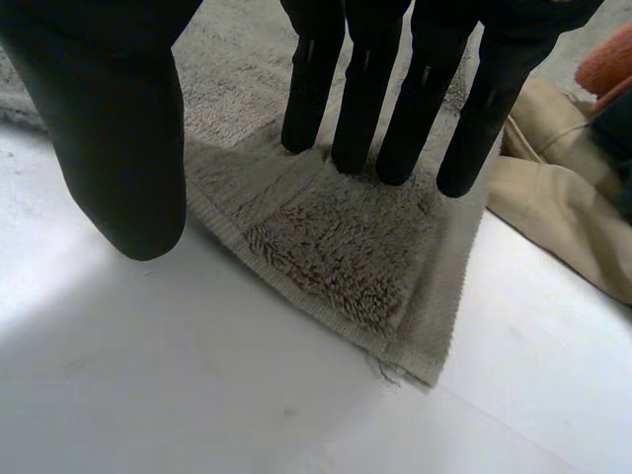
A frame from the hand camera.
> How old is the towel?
Can't tell from the photo.
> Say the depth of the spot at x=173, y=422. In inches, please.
~3.2 inches.
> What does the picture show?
Black gripper fingers are over a grey towel on a white surface, with tan and orange fabric at the right.
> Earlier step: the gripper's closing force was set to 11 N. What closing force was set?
11 N.
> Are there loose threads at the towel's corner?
Yes, a few.
